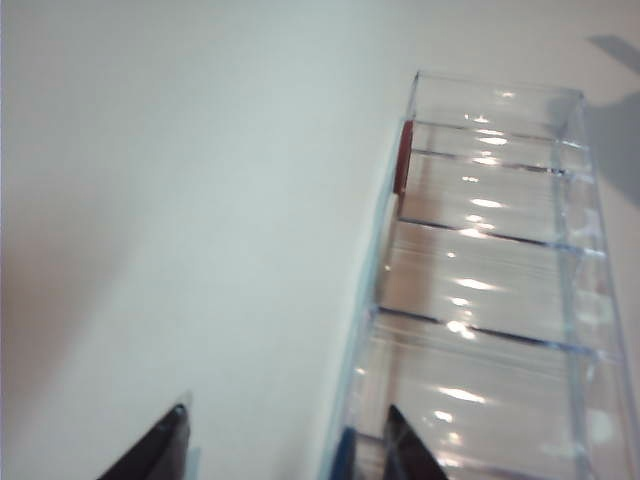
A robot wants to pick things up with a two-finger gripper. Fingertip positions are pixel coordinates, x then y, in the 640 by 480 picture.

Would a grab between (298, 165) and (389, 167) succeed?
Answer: No

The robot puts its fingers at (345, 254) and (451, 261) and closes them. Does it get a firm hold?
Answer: No

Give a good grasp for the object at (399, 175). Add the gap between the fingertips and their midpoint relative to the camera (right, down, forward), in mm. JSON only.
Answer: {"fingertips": [[366, 188], [427, 198]], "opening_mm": 26, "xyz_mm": [29, -20, 191]}

